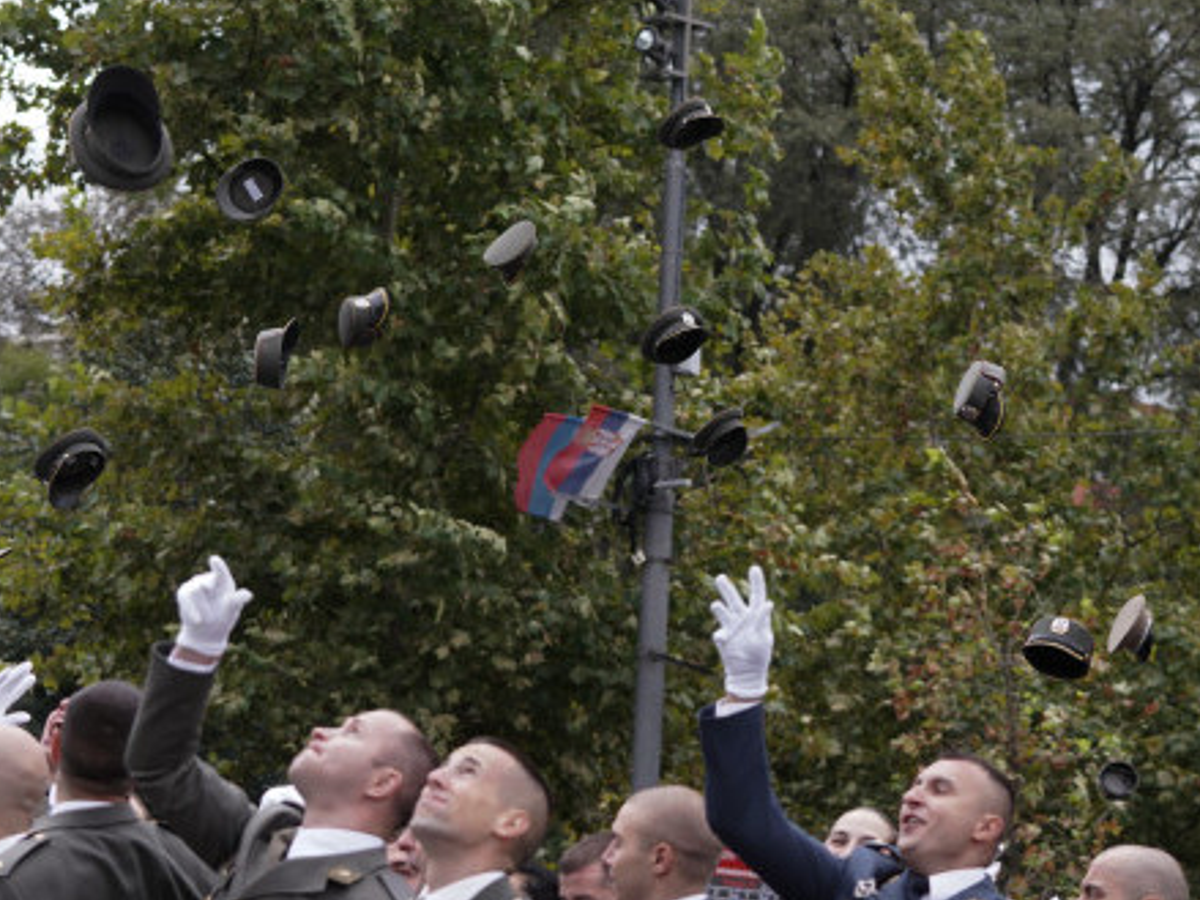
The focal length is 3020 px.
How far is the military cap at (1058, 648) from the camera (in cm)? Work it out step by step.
Edges: (1021, 648), (1096, 648)
Physical size ≈ 28.5 cm
Apparent size = 1096 - 1021 = 75 px
Depth = focal length · physical size / apparent size = 3020 · 28.5 / 75 = 1147.6 cm
